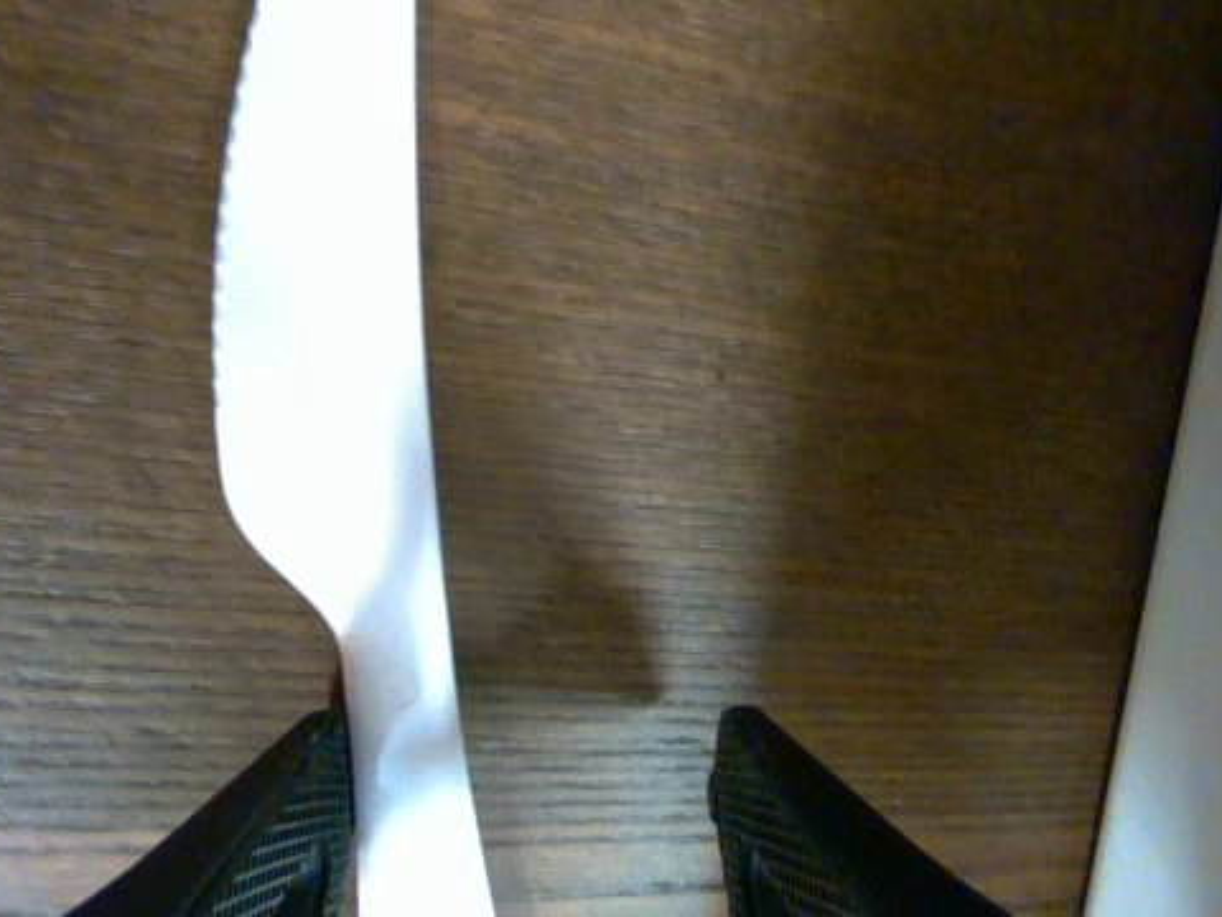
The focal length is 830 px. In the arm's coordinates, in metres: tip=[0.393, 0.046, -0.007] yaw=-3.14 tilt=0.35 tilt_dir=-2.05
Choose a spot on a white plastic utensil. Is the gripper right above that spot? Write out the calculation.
White plastic utensil: at (319, 301)
Where the gripper would land: (522, 725)
Offset right in the picture ~ -0.024 m
Offset up in the picture ~ 0.050 m
Picture right, in the arm's axes = (cos(yaw), sin(yaw)) = (cos(-3.14), sin(-3.14)) = (-1.000, -0.002)
Picture up, in the arm's axes = (-sin(yaw), cos(yaw)) = (0.002, -1.000)
Move = offset right * picture right + offset up * picture up = -0.024 * (-1.000, -0.002) + 0.050 * (0.002, -1.000) = (0.024, -0.050) m
New position = tip + move = (0.393, 0.046) + (0.024, -0.050) = (0.417, -0.004) m
Length of the move = sqrt(0.024**2 + (-0.050)**2) = 0.055 m
Lined up (within 0.02 m)? 0.055 >= 0.02, so no
